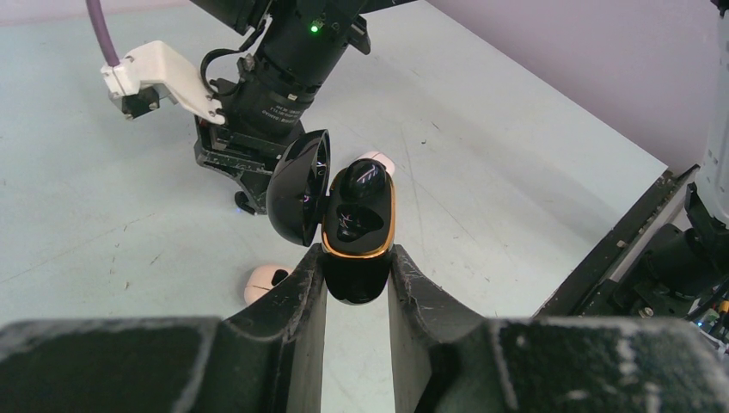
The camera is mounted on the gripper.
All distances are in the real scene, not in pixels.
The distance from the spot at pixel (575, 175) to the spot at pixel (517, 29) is 38.5 cm.
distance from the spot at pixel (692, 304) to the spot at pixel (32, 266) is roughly 67.5 cm
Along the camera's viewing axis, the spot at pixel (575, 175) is 55.0 cm out.
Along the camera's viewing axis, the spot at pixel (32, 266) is 31.2 cm out.
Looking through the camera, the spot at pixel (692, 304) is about 42.4 cm away.
